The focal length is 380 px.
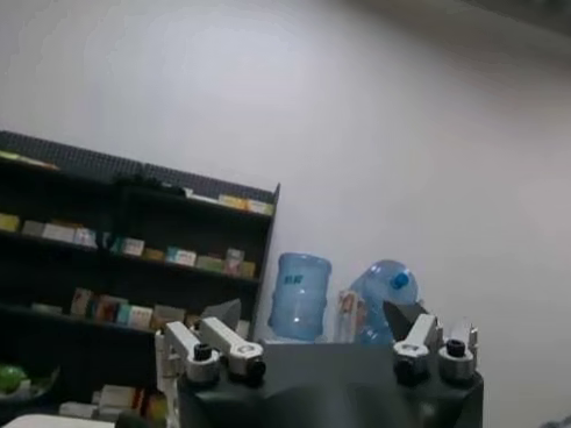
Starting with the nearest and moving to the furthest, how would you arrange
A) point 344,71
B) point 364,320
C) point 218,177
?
point 364,320, point 218,177, point 344,71

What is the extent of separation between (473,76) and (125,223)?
2.376 metres

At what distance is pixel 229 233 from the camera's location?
2021mm

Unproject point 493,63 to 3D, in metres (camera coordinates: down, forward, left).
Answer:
(-1.047, 2.599, -1.450)

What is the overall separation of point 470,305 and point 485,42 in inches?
71.49

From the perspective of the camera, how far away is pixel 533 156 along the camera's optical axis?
2507 millimetres

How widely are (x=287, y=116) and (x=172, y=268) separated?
108.2cm

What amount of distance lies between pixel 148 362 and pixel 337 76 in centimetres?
192.9

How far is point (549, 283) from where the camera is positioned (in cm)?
235.0

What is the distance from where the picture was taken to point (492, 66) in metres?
2.592

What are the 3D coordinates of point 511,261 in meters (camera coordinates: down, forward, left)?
(0.296, 2.333, -1.417)

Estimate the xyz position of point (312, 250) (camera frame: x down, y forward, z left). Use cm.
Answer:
(20.5, 213.5, -15.1)

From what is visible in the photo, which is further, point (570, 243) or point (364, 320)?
point (570, 243)

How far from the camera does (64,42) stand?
212.3 cm

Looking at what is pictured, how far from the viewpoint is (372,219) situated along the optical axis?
87.89 inches

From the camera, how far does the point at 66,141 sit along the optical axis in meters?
2.023

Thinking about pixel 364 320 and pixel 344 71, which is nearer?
pixel 364 320

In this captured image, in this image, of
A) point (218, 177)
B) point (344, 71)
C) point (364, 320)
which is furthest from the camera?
point (344, 71)

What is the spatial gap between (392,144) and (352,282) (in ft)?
2.899

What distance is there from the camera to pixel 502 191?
95.14 inches

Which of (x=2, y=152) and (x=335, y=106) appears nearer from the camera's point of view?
(x=2, y=152)

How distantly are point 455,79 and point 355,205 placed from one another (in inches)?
45.44

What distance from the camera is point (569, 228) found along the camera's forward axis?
2.448 m
